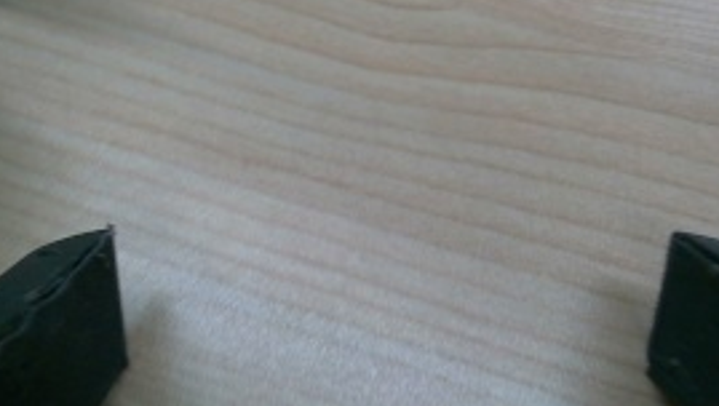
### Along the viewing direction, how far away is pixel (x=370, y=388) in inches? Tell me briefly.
3.7 in, roughly.

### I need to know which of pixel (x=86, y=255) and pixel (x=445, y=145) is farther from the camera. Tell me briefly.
pixel (x=445, y=145)

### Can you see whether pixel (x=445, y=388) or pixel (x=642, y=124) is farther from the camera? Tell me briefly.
pixel (x=642, y=124)

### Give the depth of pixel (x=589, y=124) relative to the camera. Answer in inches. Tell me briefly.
It's roughly 4.7 in from the lens.

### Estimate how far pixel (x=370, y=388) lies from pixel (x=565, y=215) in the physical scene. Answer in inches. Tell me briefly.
Just about 1.9 in.

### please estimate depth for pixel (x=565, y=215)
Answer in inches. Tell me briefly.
Around 4.3 in.

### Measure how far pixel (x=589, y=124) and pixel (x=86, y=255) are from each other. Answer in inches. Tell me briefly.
Best guess: 3.8 in.

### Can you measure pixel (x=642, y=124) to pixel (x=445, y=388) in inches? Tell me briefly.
Approximately 2.7 in.

